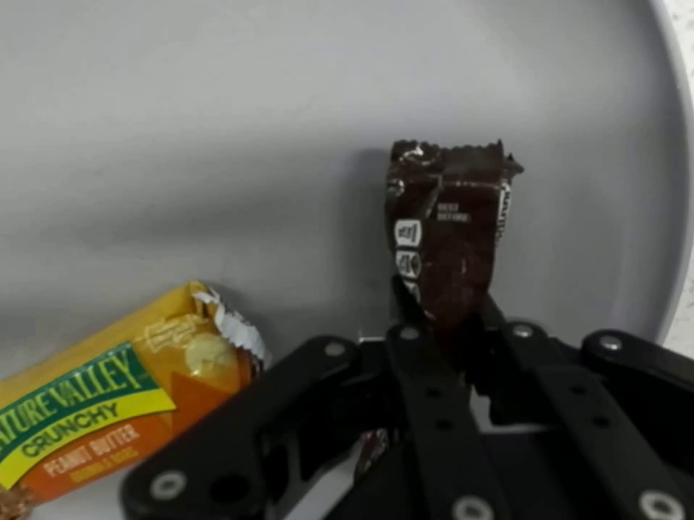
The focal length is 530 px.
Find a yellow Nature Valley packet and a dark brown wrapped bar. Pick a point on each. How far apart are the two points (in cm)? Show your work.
Yellow Nature Valley packet: pixel (84, 404), depth: about 15.4 cm
Dark brown wrapped bar: pixel (452, 195), depth: about 12.8 cm
Offset across the image: about 11.8 cm
Depth offset = 15.4 - 12.8 = 2.6 cm
Distance = sqrt(offset across the image^2 + depth offset^2) = sqrt(11.8^2 + 2.6^2) = 12.1 cm
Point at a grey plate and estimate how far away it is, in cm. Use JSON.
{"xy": [91, 145], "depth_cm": 15.5}
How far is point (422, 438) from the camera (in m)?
0.08
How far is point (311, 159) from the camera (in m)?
0.16
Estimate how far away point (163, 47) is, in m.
0.15
